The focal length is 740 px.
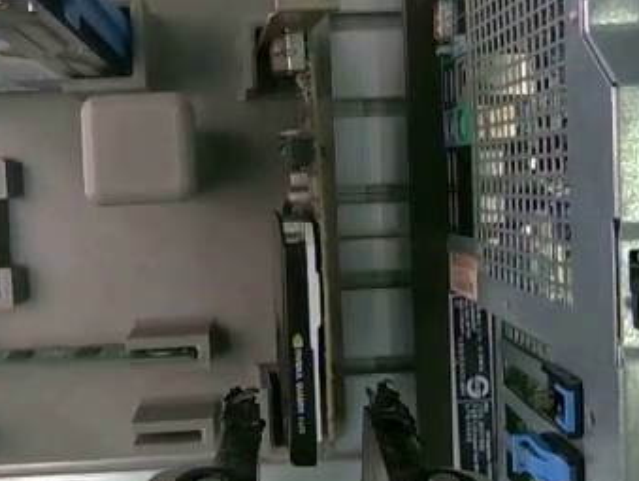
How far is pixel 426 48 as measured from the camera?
1.059 ft

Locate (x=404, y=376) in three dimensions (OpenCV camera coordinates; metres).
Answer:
(0.039, 0.063, 0.351)

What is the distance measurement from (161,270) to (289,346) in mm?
94

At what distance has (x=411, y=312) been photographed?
1.143ft

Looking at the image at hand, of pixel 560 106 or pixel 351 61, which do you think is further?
pixel 351 61

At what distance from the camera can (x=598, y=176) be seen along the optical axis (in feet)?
0.615

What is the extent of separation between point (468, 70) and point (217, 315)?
0.497 ft

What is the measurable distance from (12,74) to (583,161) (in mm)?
204

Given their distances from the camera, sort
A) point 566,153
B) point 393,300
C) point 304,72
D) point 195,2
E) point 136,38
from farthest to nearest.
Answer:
point 393,300 → point 195,2 → point 136,38 → point 304,72 → point 566,153

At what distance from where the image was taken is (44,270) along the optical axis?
1.070 ft

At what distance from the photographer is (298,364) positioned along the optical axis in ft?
0.870

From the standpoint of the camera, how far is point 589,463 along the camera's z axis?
202 millimetres

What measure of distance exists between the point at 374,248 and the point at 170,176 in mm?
168

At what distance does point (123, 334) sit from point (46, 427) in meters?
0.054

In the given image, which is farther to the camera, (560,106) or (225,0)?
(225,0)

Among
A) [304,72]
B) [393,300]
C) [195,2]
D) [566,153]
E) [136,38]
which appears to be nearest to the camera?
[566,153]

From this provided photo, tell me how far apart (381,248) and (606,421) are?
0.544ft

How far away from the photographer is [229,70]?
326mm

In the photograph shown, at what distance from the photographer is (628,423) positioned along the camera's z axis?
18.4 cm

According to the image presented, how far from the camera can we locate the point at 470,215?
0.298 metres

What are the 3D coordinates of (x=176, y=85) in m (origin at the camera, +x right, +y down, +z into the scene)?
(-0.064, -0.069, 0.325)

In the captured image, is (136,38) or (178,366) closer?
(136,38)

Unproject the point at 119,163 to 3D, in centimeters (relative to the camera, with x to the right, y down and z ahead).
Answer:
(-5.2, -2.0, 19.0)
